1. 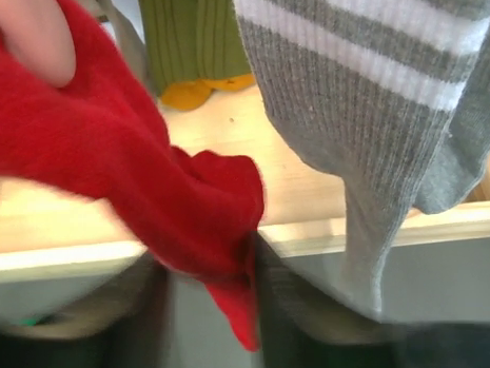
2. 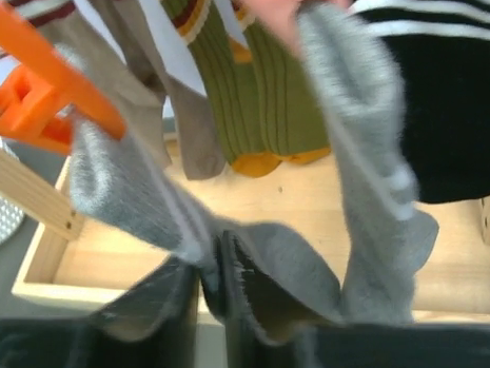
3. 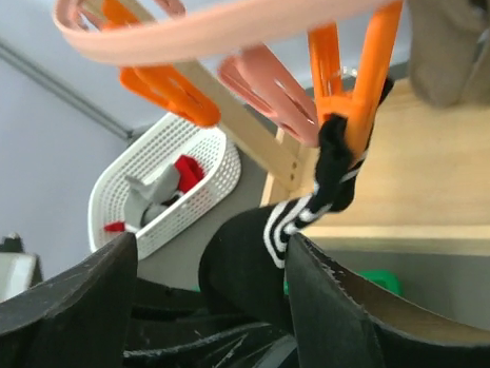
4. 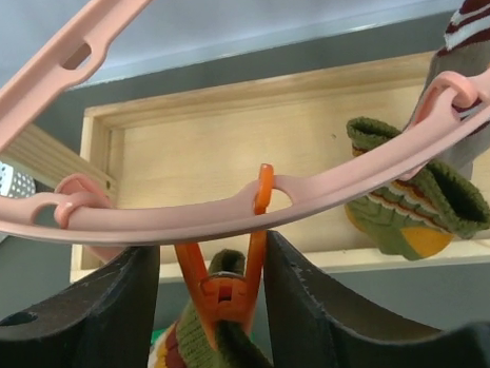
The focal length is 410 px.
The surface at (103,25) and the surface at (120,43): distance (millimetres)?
They're about 508 mm apart.
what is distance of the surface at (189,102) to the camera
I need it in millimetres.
Looks like 537 mm.
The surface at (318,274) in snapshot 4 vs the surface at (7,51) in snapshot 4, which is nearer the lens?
The surface at (318,274) in snapshot 4 is closer.
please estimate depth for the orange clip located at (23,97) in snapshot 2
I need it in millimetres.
About 89 mm from the camera.
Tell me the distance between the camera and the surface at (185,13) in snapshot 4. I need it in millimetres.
I'd estimate 556 mm.
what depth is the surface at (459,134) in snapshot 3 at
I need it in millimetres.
I'd say 557 mm.
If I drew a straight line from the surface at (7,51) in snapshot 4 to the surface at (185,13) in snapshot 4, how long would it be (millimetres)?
Close to 277 mm.
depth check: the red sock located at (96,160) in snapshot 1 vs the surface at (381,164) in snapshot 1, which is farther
The surface at (381,164) in snapshot 1 is farther.
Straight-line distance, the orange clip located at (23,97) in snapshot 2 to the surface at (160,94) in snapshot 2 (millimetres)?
Approximately 369 mm.
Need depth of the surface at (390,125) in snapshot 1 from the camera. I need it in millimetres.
The surface at (390,125) in snapshot 1 sits about 114 mm away.
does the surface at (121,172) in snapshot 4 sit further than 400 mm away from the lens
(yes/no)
yes
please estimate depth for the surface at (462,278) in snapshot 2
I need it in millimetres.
The depth is 391 mm.
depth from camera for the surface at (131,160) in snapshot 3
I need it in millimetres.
Roughly 897 mm.
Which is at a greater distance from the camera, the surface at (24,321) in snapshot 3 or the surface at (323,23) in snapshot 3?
The surface at (323,23) in snapshot 3 is farther.
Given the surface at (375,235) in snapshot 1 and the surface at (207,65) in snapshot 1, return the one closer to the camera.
It looks like the surface at (375,235) in snapshot 1 is nearer.
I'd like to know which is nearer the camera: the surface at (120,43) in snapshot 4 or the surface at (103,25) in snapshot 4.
The surface at (103,25) in snapshot 4 is nearer.
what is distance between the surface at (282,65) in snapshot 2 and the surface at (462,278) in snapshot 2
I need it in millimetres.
Estimated: 257 mm.
